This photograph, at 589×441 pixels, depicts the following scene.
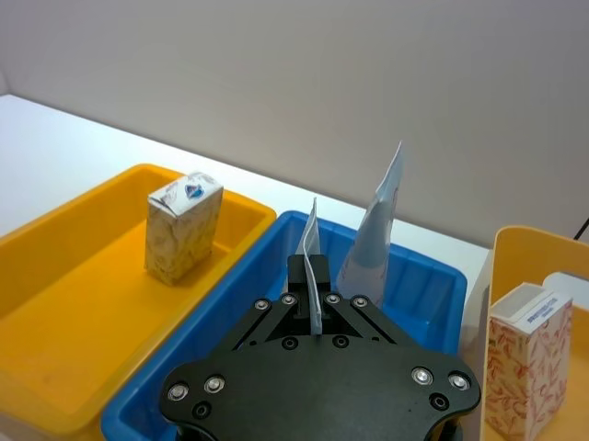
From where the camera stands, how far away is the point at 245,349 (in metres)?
0.117

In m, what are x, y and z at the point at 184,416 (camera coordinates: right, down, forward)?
(-0.030, 0.054, 0.097)

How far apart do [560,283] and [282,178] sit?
1.159 feet

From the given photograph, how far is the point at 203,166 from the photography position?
0.537m

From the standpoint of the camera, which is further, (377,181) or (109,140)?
(109,140)

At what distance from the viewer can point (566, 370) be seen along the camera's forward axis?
0.879 ft

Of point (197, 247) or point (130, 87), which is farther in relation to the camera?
point (130, 87)

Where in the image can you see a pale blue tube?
(311,240)

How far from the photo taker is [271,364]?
0.363 ft

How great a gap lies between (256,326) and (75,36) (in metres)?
0.589

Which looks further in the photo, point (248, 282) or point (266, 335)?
point (248, 282)

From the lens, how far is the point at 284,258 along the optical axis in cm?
36.6

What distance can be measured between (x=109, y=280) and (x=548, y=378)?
36.6cm

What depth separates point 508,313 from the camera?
24.0cm

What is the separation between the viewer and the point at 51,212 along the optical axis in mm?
309

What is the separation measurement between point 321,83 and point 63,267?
1.092 ft

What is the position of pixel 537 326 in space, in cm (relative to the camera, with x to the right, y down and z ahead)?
(15.3, 6.8, 22.6)

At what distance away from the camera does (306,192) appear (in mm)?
517
